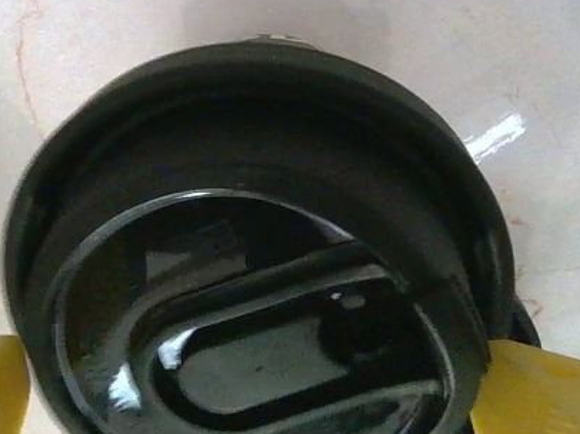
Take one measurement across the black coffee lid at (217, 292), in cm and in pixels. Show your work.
True span ~ 8.1 cm
Edges: (25, 347), (502, 213)
Span in pixels = sqrt((502 - 25)**2 + (347 - 213)**2) = 495 px
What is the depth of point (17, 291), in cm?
9.6
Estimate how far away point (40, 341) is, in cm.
9.1
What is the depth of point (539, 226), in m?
0.207
